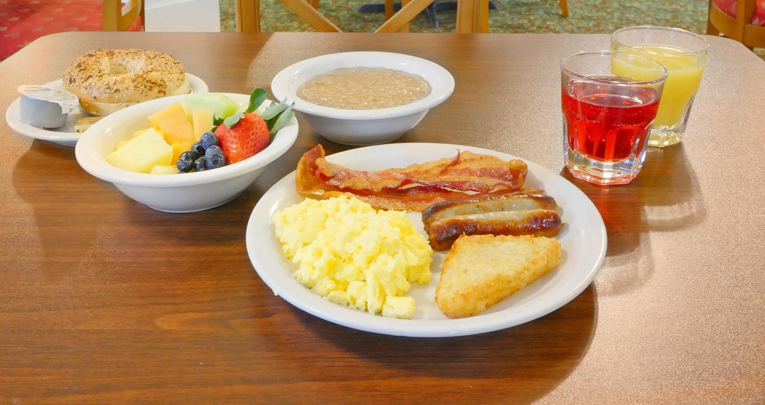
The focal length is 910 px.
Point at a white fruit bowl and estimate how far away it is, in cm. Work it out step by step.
Position in the image: (173, 183)
Endpoints: (75, 153), (261, 171)
Apparent size = sqrt((261 - 75)^2 + (171 - 153)^2) = 187 px
Physical size ≈ 14.2 cm
Depth = focal length * physical size / apparent size = 910 * 14.2 / 187 = 69.1 cm
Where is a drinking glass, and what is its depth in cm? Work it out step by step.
Position in the image: (608, 114)
Endpoints: (600, 185), (614, 52)
Apparent size = sqrt((614 - 600)^2 + (185 - 52)^2) = 134 px
Physical size ≈ 10.8 cm
Depth = focal length * physical size / apparent size = 910 * 10.8 / 134 = 73.3 cm
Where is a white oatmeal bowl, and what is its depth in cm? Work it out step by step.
Position in the image: (367, 96)
Endpoints: (274, 96), (453, 90)
Apparent size = sqrt((453 - 274)^2 + (96 - 90)^2) = 179 px
Physical size ≈ 15.7 cm
Depth = focal length * physical size / apparent size = 910 * 15.7 / 179 = 79.8 cm
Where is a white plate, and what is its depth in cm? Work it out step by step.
Position in the image: (427, 312)
Endpoints: (249, 248), (604, 254)
Apparent size = sqrt((604 - 249)^2 + (254 - 248)^2) = 355 px
Physical size ≈ 24.0 cm
Depth = focal length * physical size / apparent size = 910 * 24.0 / 355 = 61.5 cm
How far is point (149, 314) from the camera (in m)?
0.601
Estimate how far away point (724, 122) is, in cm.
84.1
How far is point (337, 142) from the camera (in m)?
0.816
